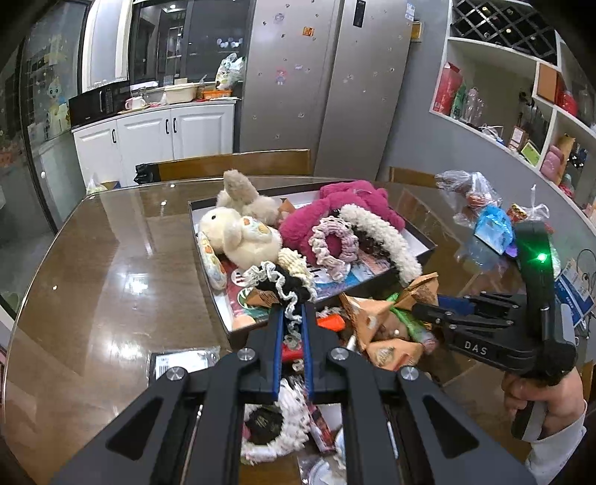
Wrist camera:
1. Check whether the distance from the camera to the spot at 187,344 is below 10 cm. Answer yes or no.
No.
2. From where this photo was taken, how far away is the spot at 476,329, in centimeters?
12.8 cm.
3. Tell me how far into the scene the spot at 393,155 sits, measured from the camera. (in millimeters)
1303 mm.
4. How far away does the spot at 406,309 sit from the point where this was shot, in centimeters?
22.1 cm.
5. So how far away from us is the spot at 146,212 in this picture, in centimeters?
34.5 cm.
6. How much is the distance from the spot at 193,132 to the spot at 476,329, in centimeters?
170.3 cm.
